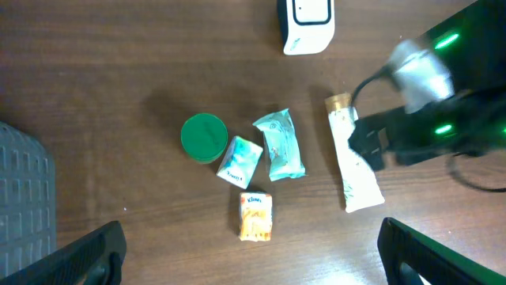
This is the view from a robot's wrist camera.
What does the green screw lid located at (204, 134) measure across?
6.3 cm

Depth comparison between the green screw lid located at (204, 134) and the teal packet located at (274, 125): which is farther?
the teal packet

